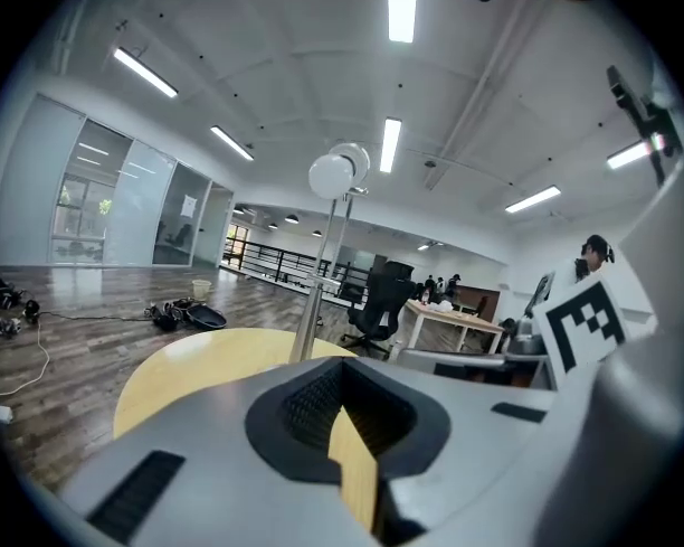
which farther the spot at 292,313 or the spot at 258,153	spot at 258,153
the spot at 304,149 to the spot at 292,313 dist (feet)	13
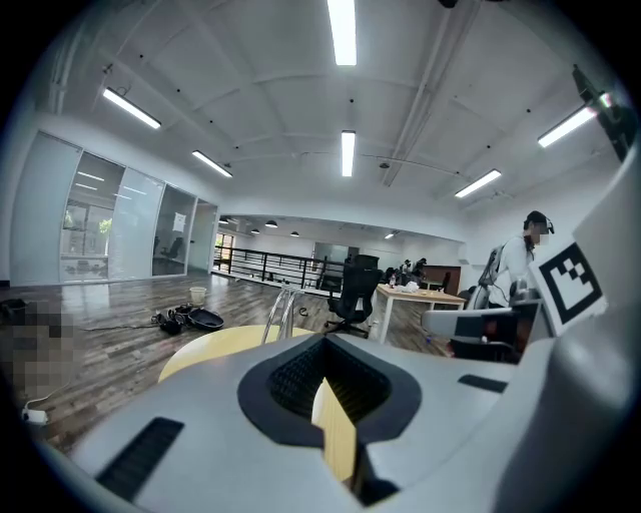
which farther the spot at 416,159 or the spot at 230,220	spot at 230,220
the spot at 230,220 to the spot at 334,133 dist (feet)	15
